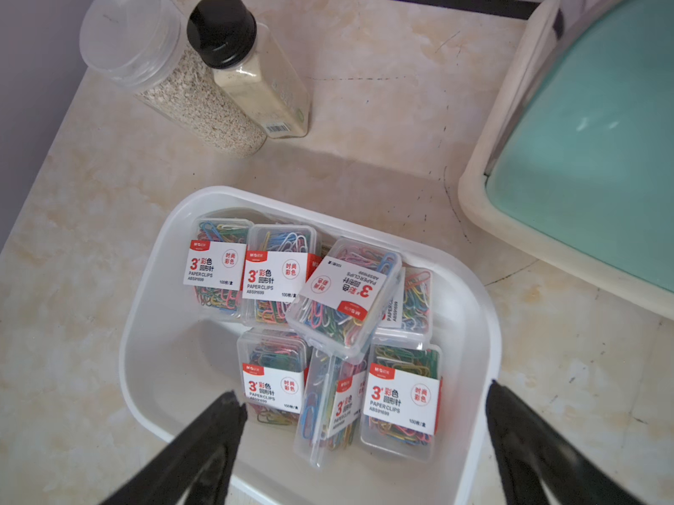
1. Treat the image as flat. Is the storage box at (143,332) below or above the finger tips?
above
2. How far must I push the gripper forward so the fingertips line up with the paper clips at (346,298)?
about 7.7 cm
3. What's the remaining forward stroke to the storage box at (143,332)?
about 10.0 cm
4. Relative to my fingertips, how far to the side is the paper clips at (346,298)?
left 1.2 cm
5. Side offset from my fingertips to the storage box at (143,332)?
left 16.8 cm
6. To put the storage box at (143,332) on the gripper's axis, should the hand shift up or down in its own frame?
down
